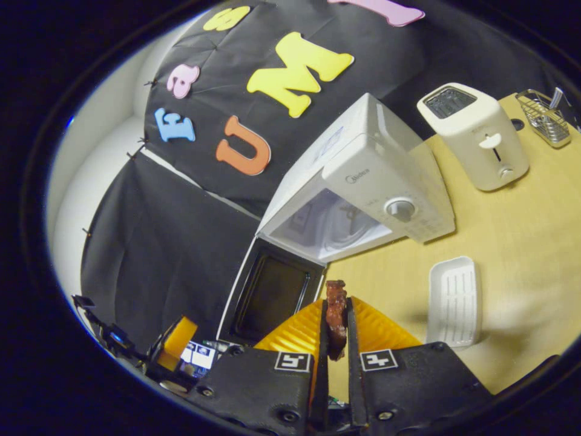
The point at (412, 195) is farther from the camera than the point at (371, 361) by 0.17 meters.
The scene depth at the point at (403, 100) is 0.44 meters.
The 3D distance between the point at (342, 84) and the point at (412, 195) comes to 0.55 meters.
Of the point at (446, 275) and the point at (462, 336), the camera is farther from the point at (446, 275).
